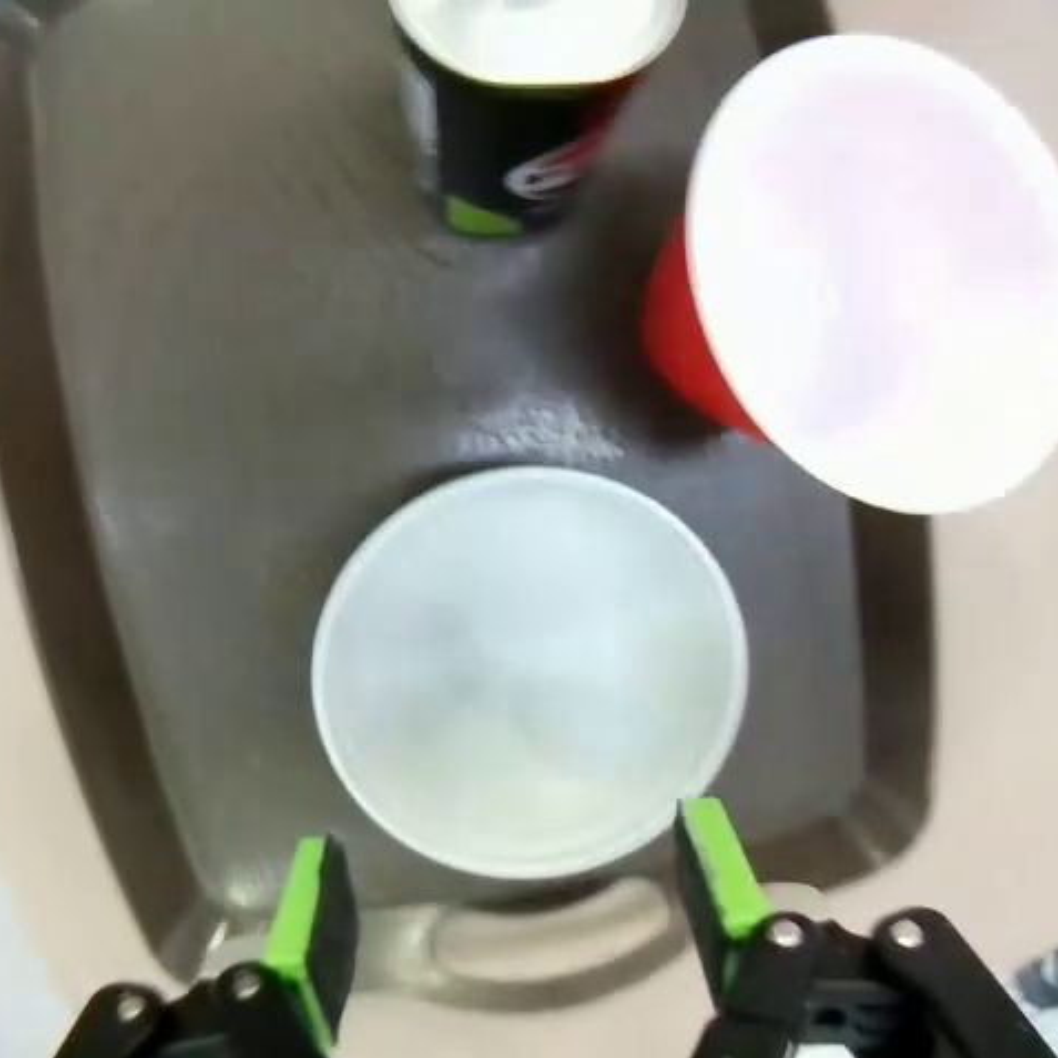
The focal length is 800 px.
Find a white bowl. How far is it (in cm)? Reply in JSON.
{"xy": [529, 677], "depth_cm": 25.8}
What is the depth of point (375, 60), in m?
0.219
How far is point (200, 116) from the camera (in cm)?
21.5
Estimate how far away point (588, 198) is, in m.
0.235
